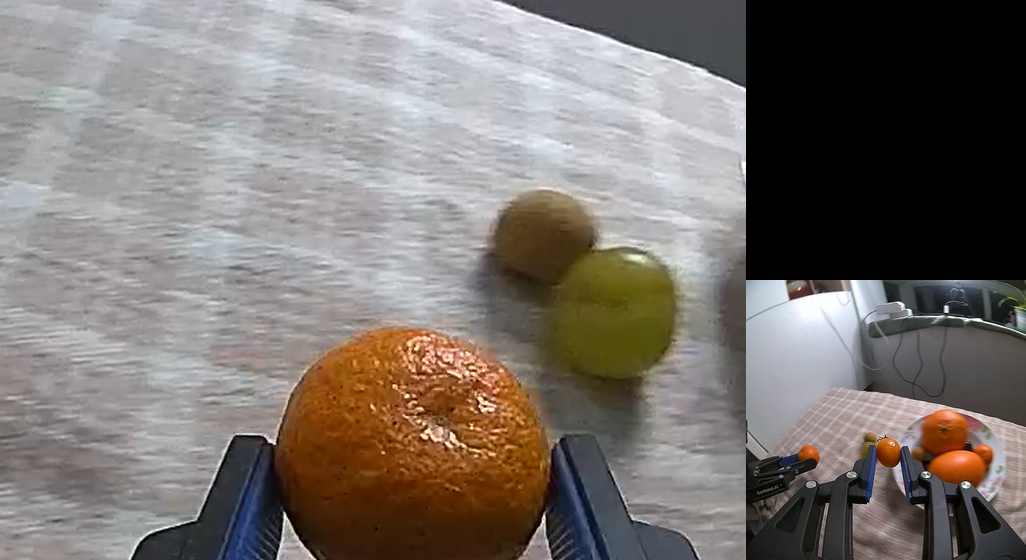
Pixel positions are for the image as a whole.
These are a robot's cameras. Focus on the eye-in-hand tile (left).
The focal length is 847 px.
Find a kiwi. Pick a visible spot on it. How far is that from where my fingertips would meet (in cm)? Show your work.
Where the fingertips would meet: at (414, 461), depth ≈ 13.1 cm
Kiwi: at (542, 233), depth ≈ 22.0 cm
Ahead = object depth − fingertip depth = 22.0 − 13.1 = 8.9 cm
Right of the fingertips ≈ 3.4 cm
Down from the fingertips ≈ -3.7 cm
Total distance = √(ahead² + right² + down²) = √(8.9² + 3.4² + (-3.7)²) = 10.2 cm
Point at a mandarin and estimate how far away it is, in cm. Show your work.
Position in the image: (411, 456)
Edge pixels: (274, 463), (550, 463)
Span in pixels = 550 − 274 = 276 px
Real span ≈ 3.7 cm
Distance from the camera = focal length × real span / span in pixels = 847 × 3.7 / 276 = 11.4 cm
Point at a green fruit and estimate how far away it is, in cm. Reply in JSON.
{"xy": [611, 312], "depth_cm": 20.1}
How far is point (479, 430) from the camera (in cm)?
10.8
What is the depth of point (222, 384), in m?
0.180
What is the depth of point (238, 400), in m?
0.178
